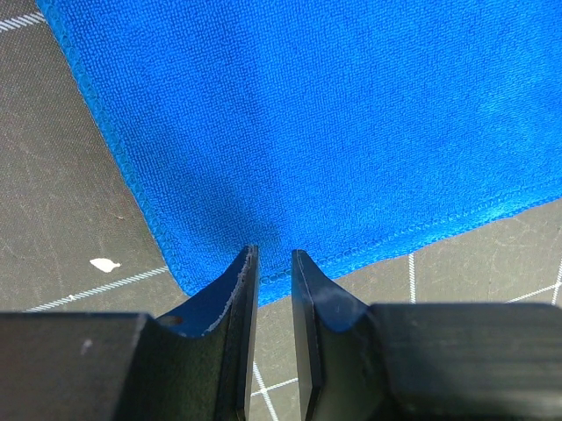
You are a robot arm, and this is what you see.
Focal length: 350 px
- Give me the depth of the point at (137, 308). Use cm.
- 17.0 cm.
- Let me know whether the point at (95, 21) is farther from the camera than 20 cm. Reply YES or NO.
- NO.
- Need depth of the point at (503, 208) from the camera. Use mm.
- 186 mm.
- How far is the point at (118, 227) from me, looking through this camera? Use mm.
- 151 mm.
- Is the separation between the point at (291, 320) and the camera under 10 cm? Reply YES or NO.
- NO.
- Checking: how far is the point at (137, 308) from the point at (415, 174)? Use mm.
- 152 mm.
